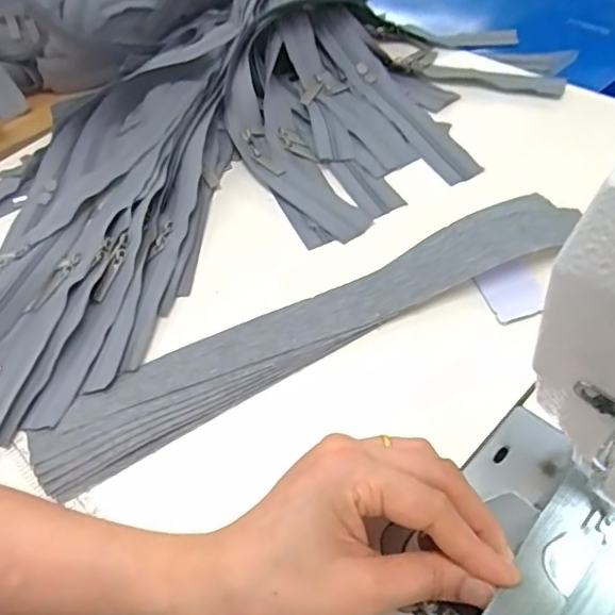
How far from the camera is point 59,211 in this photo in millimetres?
485

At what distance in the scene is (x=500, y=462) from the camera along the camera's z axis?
31.7 cm

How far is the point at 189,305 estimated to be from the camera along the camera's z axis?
0.418 m

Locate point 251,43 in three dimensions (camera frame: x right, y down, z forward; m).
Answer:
(-0.050, -0.239, 0.547)

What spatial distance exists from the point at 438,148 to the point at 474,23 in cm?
38.7

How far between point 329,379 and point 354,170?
7.16 inches

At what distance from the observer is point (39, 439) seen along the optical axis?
355mm

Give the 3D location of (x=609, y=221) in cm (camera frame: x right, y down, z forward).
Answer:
(6.8, -1.9, 13.6)

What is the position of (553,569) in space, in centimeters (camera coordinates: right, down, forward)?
(10.9, 11.6, 26.7)

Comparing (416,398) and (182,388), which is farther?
(416,398)

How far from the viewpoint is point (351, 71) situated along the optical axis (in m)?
0.556

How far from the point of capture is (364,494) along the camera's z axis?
0.799ft

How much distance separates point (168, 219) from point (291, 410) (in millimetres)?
176

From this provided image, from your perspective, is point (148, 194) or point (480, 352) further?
point (148, 194)

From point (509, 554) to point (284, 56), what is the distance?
45.8cm

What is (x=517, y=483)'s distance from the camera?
30.8 centimetres

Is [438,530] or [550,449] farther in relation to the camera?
[550,449]

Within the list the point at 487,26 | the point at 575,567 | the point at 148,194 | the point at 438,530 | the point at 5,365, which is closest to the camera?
the point at 438,530

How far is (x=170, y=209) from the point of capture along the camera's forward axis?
0.460 meters

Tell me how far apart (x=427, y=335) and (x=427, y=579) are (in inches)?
6.84

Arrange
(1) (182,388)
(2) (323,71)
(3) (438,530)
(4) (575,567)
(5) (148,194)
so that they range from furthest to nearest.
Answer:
1. (2) (323,71)
2. (5) (148,194)
3. (1) (182,388)
4. (4) (575,567)
5. (3) (438,530)

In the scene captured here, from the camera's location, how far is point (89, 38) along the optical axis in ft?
2.029

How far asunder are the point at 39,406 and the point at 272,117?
0.994 feet
